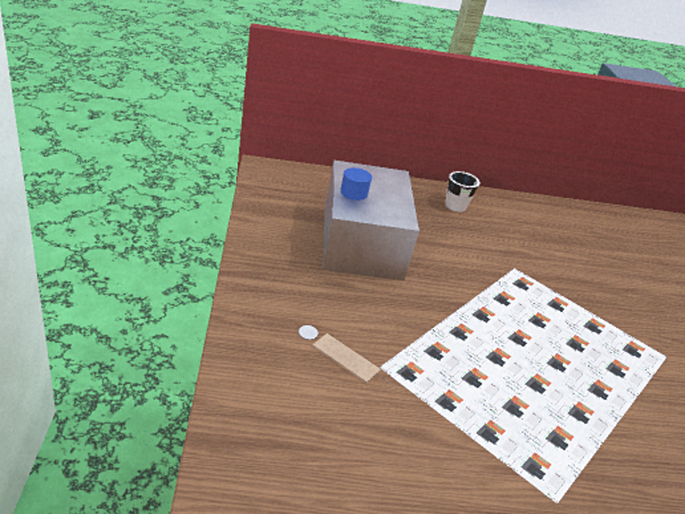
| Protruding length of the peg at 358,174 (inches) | 1 |
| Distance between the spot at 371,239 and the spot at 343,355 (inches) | 6 |
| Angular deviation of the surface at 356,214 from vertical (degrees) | 89 |
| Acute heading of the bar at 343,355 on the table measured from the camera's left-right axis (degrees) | 37 |
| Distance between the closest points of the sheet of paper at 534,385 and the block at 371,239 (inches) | 3 |
